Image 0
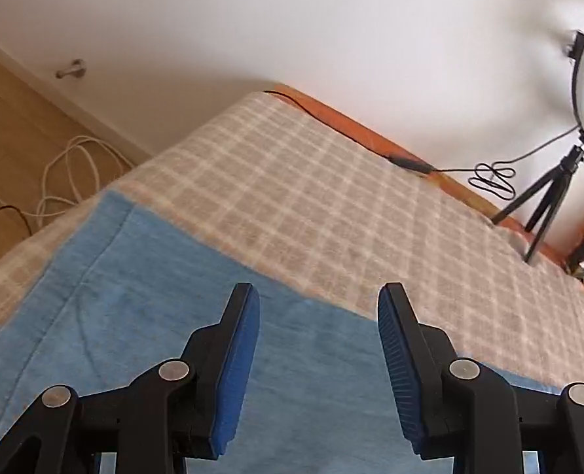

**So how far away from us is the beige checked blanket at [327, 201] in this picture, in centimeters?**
47.0 centimetres.

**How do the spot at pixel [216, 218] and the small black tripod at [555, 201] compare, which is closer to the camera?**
The spot at pixel [216, 218].

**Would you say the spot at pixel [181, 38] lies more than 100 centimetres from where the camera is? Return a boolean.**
False

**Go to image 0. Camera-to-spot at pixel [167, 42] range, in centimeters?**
72.3 centimetres.

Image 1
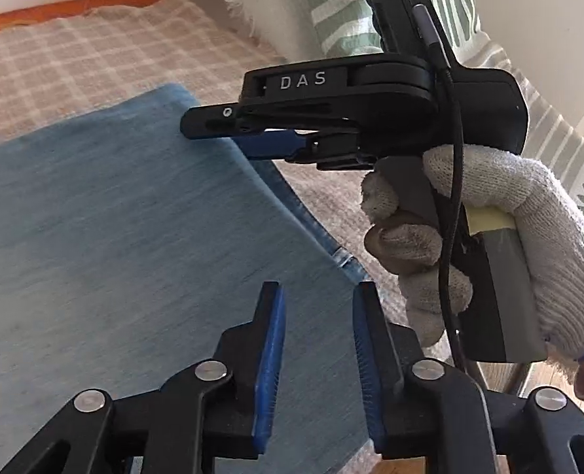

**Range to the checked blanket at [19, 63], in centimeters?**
33.1 centimetres.

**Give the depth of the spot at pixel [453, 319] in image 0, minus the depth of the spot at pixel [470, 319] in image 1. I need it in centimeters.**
24.0 centimetres.

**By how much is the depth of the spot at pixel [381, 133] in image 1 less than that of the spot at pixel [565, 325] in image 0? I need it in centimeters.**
32.4 centimetres.

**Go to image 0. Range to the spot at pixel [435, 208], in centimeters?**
56.5 centimetres.

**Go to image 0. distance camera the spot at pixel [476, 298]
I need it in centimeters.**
44.8 centimetres.

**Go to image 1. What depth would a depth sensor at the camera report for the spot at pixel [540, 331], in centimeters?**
15.7 centimetres.

